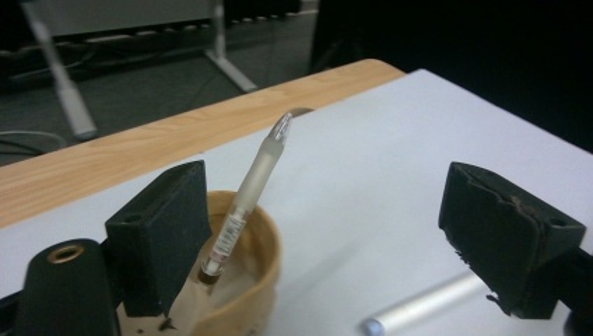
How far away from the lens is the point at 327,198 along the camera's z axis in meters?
0.277

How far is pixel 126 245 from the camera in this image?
63mm

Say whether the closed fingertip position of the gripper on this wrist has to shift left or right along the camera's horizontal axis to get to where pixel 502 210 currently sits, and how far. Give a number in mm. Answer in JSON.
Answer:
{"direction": "right", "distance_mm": 40}

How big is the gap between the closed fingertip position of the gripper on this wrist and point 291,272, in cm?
12.8

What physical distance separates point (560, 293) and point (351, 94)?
0.413 metres

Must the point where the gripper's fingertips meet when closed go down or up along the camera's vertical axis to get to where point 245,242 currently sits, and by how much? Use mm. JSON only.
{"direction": "down", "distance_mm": 36}

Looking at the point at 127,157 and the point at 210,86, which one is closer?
the point at 127,157

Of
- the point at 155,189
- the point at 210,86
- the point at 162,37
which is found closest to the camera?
the point at 155,189

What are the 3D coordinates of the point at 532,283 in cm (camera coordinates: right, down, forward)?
(5.2, 2.5, 6.7)

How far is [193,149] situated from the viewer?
331mm

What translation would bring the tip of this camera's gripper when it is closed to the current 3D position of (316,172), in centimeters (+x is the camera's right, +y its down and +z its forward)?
(1.0, -0.3, 18.5)

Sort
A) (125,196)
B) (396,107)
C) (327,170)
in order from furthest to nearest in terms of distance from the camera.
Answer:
(396,107) → (327,170) → (125,196)

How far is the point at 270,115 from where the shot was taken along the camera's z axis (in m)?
0.392

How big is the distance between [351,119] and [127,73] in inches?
60.81

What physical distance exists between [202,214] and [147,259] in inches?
1.21

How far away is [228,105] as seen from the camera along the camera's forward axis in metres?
0.398

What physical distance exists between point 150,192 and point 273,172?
0.706ft

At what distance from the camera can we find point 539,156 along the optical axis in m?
0.365

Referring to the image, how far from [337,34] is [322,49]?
0.102 meters

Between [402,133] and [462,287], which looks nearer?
[462,287]

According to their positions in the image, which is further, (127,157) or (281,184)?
(127,157)

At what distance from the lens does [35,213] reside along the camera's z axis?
25.0 cm

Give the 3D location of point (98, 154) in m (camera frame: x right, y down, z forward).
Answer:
(-0.201, -0.014, 0.307)

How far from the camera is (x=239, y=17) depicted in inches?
83.60

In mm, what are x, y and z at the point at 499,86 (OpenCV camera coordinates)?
(636, -258, 943)

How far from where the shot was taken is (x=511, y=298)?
0.233ft

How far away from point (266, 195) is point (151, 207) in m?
0.203
